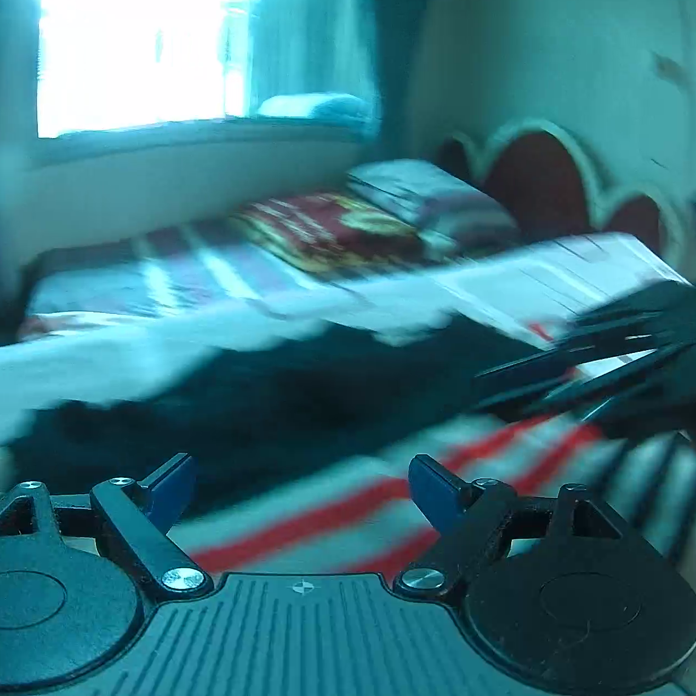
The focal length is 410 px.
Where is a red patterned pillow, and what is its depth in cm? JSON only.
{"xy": [329, 232], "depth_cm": 125.2}
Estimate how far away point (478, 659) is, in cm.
4.5
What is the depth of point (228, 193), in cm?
168.9
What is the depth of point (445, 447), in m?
0.23
